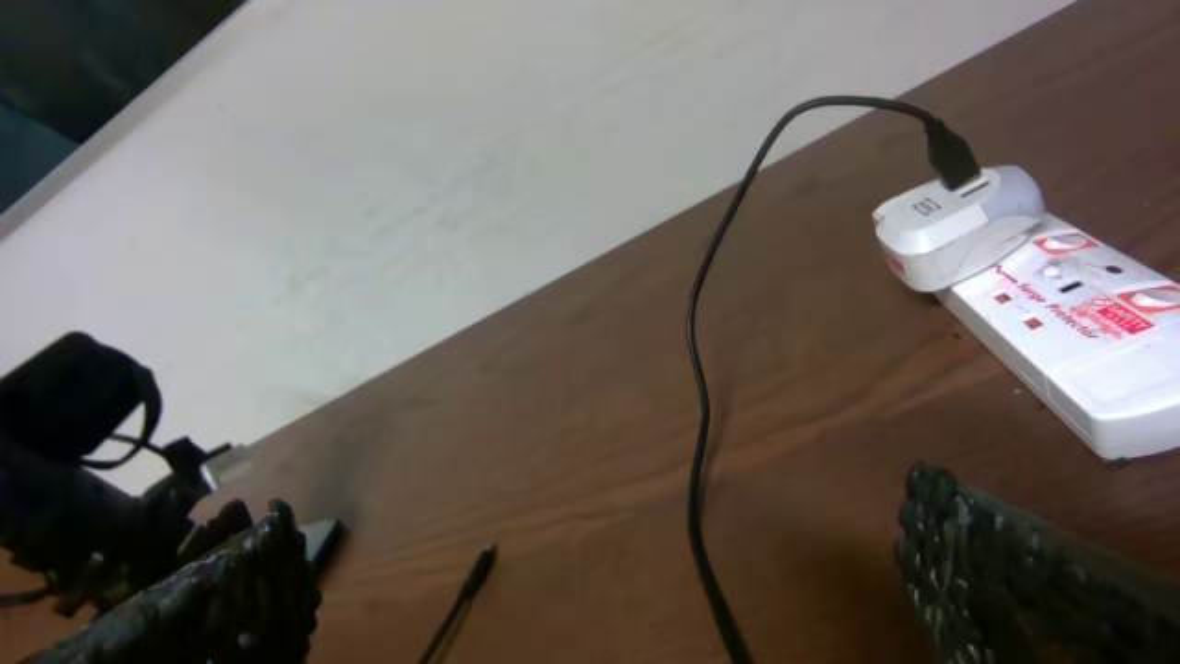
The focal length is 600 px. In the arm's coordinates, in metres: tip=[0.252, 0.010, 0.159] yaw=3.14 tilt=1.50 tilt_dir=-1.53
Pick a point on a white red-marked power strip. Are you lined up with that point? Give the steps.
White red-marked power strip: pixel (1066, 307)
Where the gripper would land if lowered straight down: below the picture
Error right in the picture: about 0.155 m
Error up in the picture: about 0.154 m
Picture right, in the arm's axes = (cos(yaw), sin(yaw)) = (cos(3.14), sin(3.14)) = (-1.000, 0.002)
Picture up, in the arm's axes = (-sin(yaw), cos(yaw)) = (-0.002, -1.000)
Move = error right * picture right + error up * picture up = 0.155 * (-1.000, 0.002) + 0.154 * (-0.002, -1.000) = (-0.155, -0.154) m
New position = tip + move = (0.252, 0.010) + (-0.155, -0.154) = (0.097, -0.144) m
Distance to move = sqrt((-0.155)^2 + (-0.154)^2) = 0.218 m
Lined up (within 0.02 m)? 0.218 >= 0.02, so no
